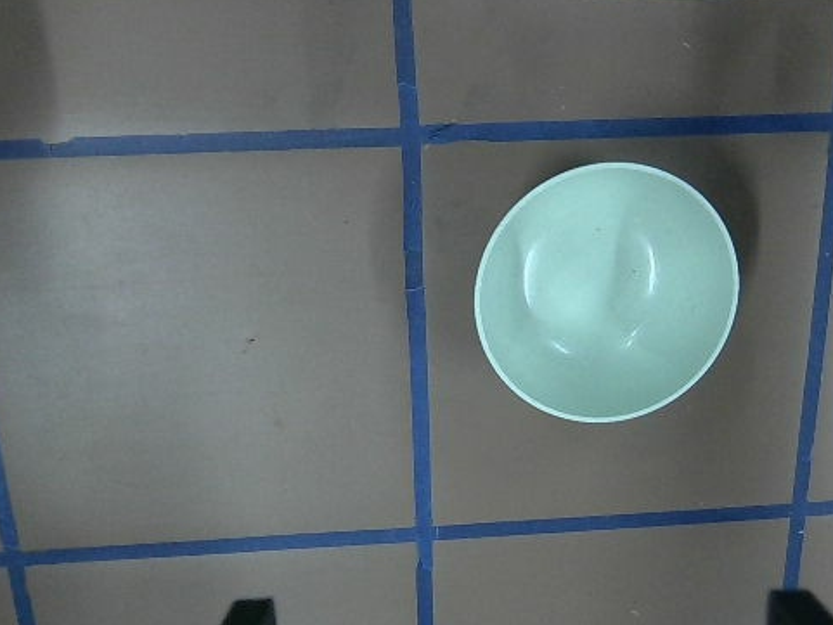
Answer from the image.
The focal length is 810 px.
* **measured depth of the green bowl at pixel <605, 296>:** 45.8 centimetres.
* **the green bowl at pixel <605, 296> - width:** 13.4 centimetres.
